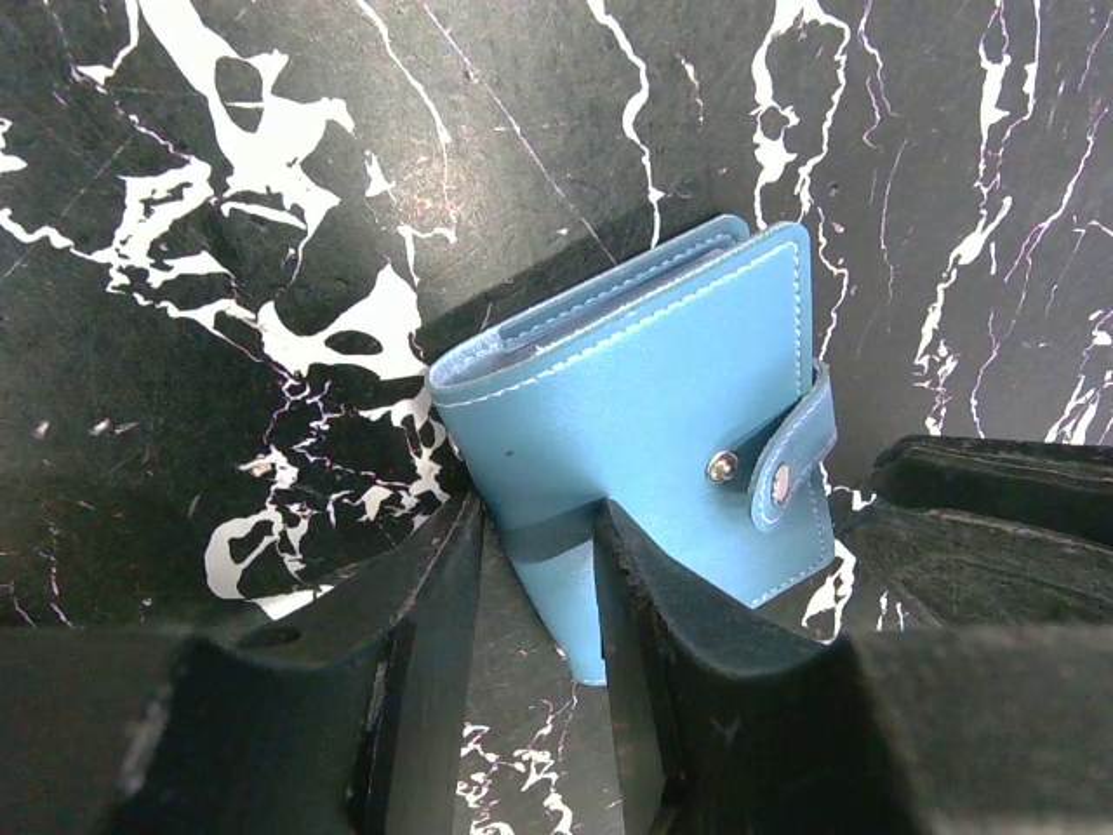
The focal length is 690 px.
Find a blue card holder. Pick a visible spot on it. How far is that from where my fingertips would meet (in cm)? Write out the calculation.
Where the fingertips would meet: pixel (535, 509), depth ≈ 14.9 cm
Blue card holder: pixel (663, 390), depth ≈ 13.5 cm
Ahead = object depth − fingertip depth = 13.5 − 14.9 = -1.4 cm
Right of the fingertips ≈ 2.5 cm
Down from the fingertips ≈ -2.5 cm
Distance = √(ahead² + right² + down²) = √((-1.4)² + 2.5² + (-2.5)²) = 3.8 cm
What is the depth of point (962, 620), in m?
0.123
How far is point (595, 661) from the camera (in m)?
0.176
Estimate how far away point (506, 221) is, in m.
0.123
